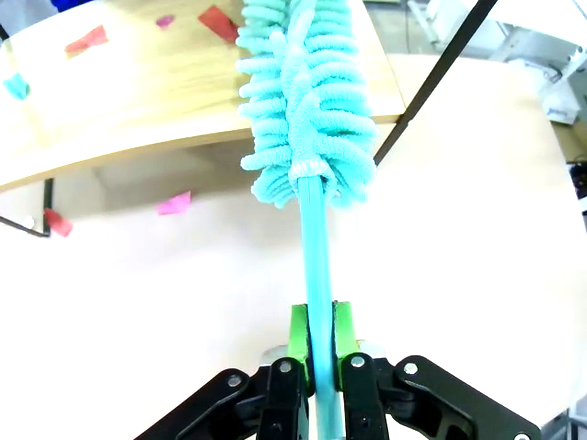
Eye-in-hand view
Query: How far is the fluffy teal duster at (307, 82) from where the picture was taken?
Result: About 126 millimetres
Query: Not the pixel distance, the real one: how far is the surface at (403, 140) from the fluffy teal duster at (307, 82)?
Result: About 320 millimetres
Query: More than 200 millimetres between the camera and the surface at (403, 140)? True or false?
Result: True
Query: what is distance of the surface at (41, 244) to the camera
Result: About 337 millimetres
